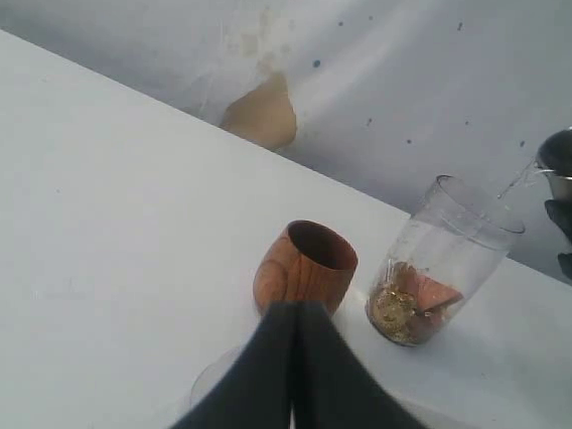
If you measured straight from the spot at pixel (221, 87) to the wooden cup at (307, 265) with a ruler, what would you get?
45.9 centimetres
What depth does the camera see the spot at pixel (375, 2) at?
67.4 centimetres
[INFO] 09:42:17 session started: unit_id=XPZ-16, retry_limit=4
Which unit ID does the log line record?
The log line records the unit ID XPZ-16.
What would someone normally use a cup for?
A cup is normally used for holding drinks.
distance camera the wooden cup at (307, 265)
36.8 centimetres
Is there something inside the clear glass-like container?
Yes, there are some orange-brown items at the bottom of it.
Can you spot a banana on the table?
No, there isn't one.
Find the distance between the spot at pixel (221, 87) and the camera.
74.8 centimetres
